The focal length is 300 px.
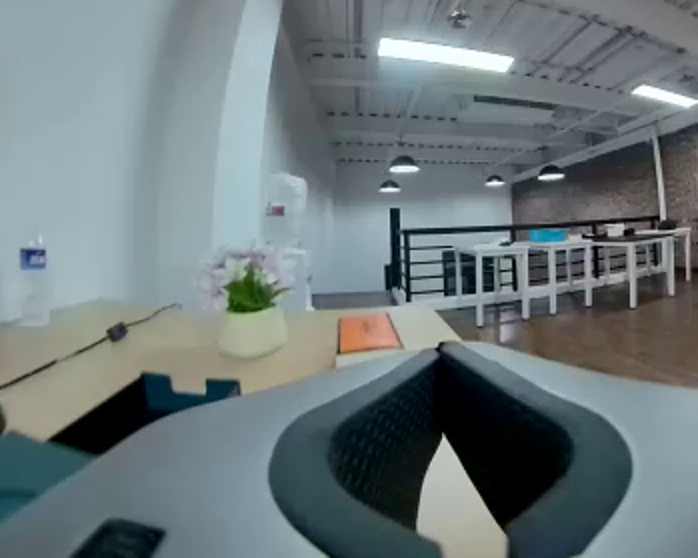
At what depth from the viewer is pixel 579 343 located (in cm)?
197.7

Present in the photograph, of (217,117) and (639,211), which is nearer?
(217,117)

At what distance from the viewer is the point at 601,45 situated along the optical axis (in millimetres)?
1749

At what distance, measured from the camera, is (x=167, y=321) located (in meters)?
0.718

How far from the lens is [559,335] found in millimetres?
2196

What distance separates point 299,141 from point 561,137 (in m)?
4.262

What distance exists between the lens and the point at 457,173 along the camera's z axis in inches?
170.19

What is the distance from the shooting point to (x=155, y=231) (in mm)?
1107

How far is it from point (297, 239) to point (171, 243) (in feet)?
2.659

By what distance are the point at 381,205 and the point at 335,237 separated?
2.893 feet

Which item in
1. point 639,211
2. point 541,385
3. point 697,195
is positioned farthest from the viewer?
point 639,211

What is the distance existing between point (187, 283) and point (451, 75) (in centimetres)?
325.4

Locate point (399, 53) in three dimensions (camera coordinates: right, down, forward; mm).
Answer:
(294, -1682, 1835)

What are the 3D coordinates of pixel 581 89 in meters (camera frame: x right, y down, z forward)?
(3.000, -2.424, 2.640)

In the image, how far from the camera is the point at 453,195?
4.386 m

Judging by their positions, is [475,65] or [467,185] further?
[467,185]

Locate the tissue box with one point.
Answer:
(367, 333)

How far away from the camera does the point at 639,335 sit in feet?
5.798
